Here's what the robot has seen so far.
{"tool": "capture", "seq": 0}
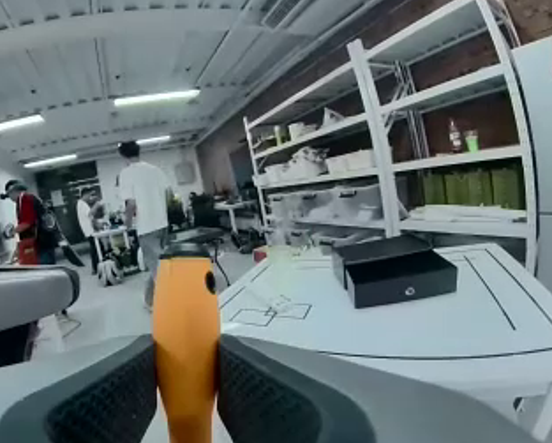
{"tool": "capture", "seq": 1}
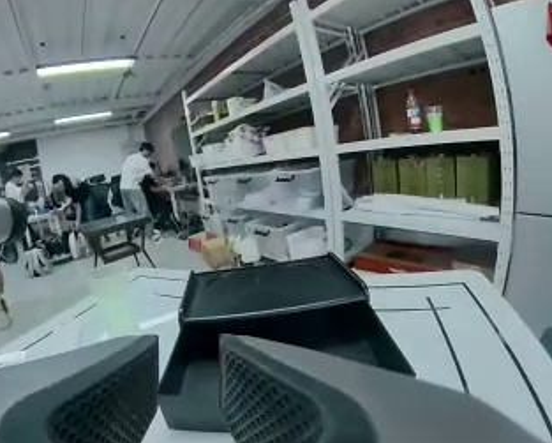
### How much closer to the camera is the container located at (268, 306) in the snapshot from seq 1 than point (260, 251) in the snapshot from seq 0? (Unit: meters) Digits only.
3.06

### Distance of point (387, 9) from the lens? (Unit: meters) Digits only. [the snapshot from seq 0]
2.15

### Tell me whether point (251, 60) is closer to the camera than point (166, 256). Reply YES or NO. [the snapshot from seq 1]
YES

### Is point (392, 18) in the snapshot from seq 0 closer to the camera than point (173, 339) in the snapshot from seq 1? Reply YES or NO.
NO

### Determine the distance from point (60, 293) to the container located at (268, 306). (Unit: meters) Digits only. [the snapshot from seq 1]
2.79

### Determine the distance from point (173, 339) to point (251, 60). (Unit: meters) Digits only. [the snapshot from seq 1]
2.25

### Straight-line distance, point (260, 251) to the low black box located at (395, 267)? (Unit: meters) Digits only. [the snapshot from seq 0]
2.75

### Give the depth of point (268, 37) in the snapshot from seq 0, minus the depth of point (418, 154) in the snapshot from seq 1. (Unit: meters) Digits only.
1.47

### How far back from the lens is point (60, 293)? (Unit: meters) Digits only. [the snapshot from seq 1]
2.07

